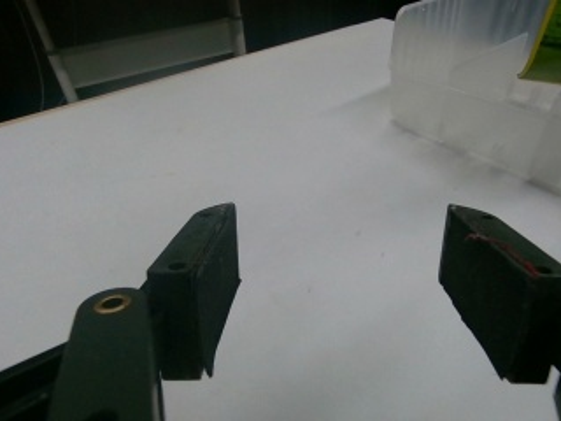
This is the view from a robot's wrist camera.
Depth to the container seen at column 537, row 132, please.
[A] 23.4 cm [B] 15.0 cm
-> A
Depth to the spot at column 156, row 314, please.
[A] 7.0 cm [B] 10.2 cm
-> A
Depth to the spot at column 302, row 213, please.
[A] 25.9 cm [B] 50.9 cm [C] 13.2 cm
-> A
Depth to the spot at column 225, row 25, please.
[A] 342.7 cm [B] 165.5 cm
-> B
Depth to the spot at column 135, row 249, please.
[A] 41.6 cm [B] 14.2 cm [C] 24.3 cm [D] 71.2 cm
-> C
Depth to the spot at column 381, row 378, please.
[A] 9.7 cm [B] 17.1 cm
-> B
